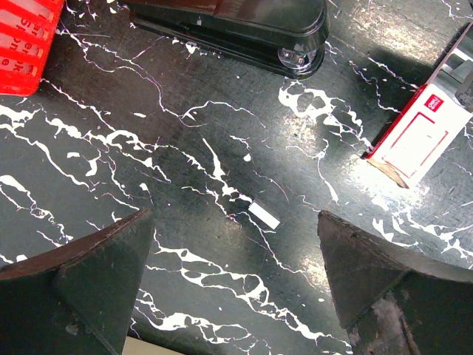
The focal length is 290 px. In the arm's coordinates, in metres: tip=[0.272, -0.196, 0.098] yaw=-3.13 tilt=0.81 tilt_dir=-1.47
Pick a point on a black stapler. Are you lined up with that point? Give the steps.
Black stapler: pixel (278, 36)
Where the gripper would land if lowered vertically: (245, 197)
Offset right in the picture: about 0.022 m
Offset up in the picture: about 0.100 m
Picture right, in the arm's axes = (cos(yaw), sin(yaw)) = (cos(-3.13), sin(-3.13)) = (-1.000, -0.012)
Picture up, in the arm's axes = (-sin(yaw), cos(yaw)) = (0.012, -1.000)
Move = offset right * picture right + offset up * picture up = 0.022 * (-1.000, -0.012) + 0.100 * (0.012, -1.000) = (-0.021, -0.100) m
Goal = tip + move = (0.272, -0.196) + (-0.021, -0.100) = (0.251, -0.296) m
Distance to move = sqrt((-0.021)^2 + (-0.100)^2) = 0.102 m
Lined up (within 0.02 m)? 0.102 >= 0.02, so no
